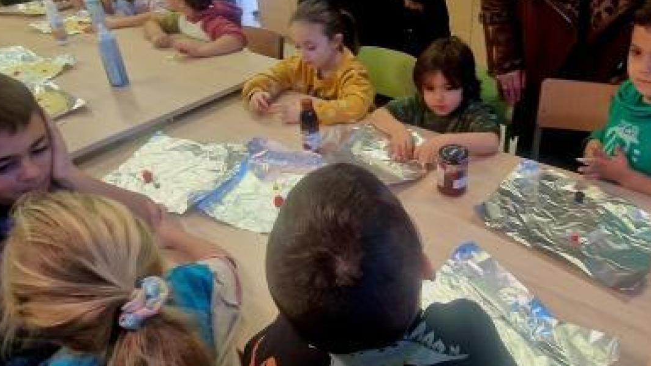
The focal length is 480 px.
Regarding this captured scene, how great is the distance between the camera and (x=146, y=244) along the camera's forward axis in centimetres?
83

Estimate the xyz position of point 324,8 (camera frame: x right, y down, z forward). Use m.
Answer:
(0.00, -0.63, 1.72)

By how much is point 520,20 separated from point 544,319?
1117 mm

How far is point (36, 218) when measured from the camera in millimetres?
781

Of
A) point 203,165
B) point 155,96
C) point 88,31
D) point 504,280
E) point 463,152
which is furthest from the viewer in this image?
point 88,31

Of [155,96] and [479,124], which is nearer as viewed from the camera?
[479,124]

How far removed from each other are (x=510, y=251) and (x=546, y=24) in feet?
2.83

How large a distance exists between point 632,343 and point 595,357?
0.31ft

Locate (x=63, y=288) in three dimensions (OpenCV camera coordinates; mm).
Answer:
(-346, 139, 733)

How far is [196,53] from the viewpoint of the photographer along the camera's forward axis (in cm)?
208

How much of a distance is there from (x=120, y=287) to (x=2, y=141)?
56 centimetres

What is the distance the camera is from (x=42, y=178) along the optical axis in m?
1.19

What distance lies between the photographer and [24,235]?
2.53 ft

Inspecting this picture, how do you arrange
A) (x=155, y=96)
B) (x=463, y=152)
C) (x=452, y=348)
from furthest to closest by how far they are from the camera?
(x=155, y=96) > (x=463, y=152) > (x=452, y=348)

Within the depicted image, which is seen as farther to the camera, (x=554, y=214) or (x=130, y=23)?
(x=130, y=23)

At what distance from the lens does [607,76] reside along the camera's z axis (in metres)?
1.49

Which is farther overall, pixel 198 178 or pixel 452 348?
pixel 198 178

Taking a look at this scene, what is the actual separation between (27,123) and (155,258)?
1.71 ft

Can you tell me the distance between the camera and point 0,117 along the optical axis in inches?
43.0

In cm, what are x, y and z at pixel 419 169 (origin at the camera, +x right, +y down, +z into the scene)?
(26, -4, 131)

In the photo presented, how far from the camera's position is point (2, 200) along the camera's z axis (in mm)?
1167

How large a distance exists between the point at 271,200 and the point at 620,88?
39.9 inches

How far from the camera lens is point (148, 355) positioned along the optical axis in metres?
0.72
